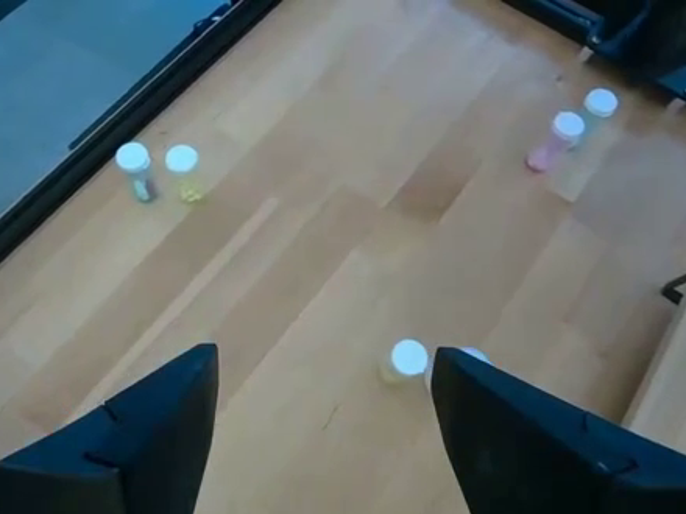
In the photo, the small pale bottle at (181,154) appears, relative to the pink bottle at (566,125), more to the left.
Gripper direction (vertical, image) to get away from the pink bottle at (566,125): down.
